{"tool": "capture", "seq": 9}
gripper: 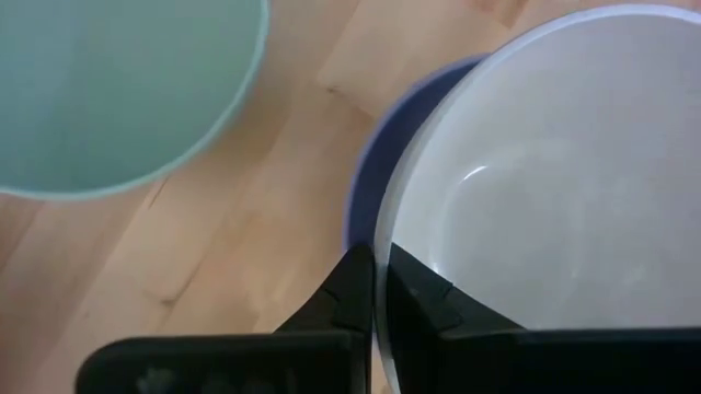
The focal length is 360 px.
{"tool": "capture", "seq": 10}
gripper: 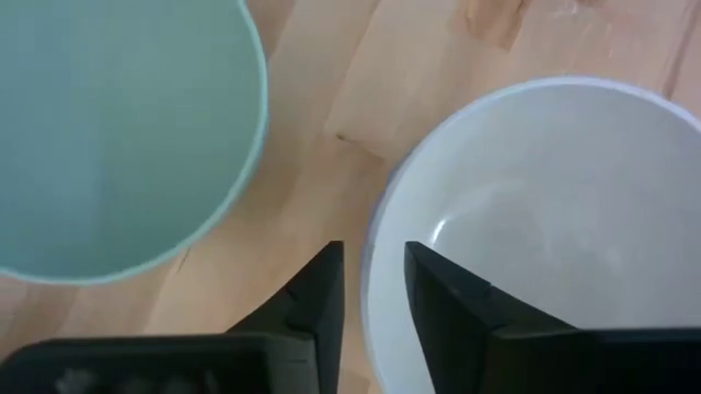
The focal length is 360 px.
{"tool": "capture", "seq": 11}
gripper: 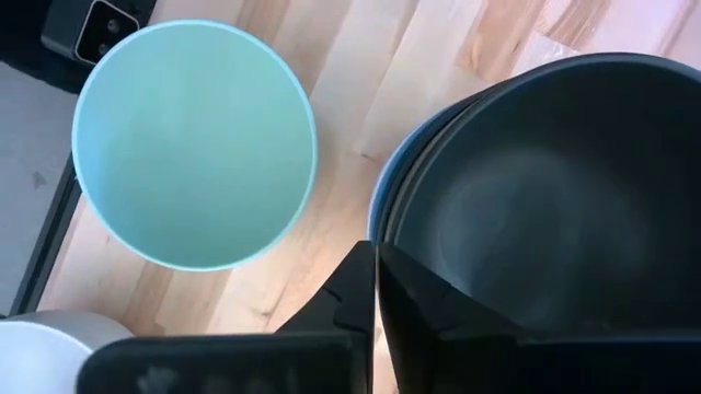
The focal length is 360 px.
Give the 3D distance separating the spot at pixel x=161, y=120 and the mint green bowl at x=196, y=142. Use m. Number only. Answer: 0.028
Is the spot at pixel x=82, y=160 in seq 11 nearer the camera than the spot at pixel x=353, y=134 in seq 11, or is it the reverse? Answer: spot at pixel x=82, y=160 in seq 11
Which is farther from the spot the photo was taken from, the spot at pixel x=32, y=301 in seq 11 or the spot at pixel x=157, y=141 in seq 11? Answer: spot at pixel x=32, y=301 in seq 11
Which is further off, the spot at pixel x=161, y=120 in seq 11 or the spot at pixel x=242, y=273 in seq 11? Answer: spot at pixel x=242, y=273 in seq 11
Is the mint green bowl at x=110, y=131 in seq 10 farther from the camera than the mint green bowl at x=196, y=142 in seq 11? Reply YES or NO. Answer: NO
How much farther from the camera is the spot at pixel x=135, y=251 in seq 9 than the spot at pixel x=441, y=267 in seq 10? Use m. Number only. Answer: 0.112
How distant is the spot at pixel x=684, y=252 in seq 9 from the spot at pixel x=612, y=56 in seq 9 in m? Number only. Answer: 0.075
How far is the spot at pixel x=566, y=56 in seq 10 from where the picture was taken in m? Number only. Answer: 0.220
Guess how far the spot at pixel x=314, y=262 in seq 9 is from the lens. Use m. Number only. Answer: 0.208
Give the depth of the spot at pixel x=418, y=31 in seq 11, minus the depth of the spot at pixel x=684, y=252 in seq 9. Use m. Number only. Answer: 0.146
